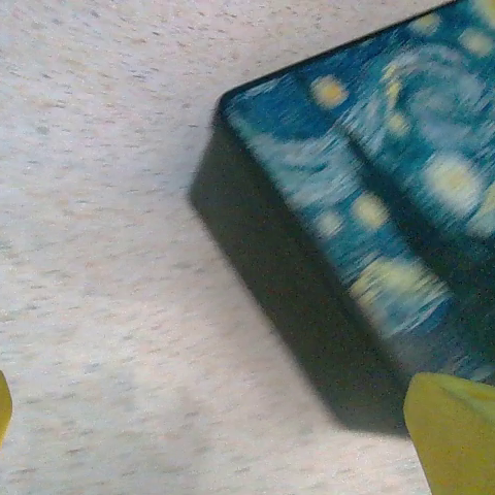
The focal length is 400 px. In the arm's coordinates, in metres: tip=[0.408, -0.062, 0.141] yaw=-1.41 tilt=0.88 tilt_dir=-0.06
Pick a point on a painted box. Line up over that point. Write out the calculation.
Painted box: pixel (386, 175)
Going straight down, the gripper lands at: (144, 399)
Gap right in the picture ≈ 0.094 m
Gap up in the picture ≈ 0.094 m
Picture right, in the arm's axes = (cos(yaw), sin(yaw)) = (cos(-1.41), sin(-1.41)) = (0.160, -0.987)
Picture up, in the arm's axes = (-sin(yaw), cos(yaw)) = (0.987, 0.160)
Move = gap right · picture right + gap up · picture up = 0.094 · (0.160, -0.987) + 0.094 · (0.987, 0.160) = (0.108, -0.078) m
Goal = tip + move = (0.408, -0.062) + (0.108, -0.078) = (0.516, -0.140) m
Distance to move = √(0.108² + (-0.078)²) = 0.133 m
Lined up already (within 0.02 m)? 0.133 ≥ 0.02, so no
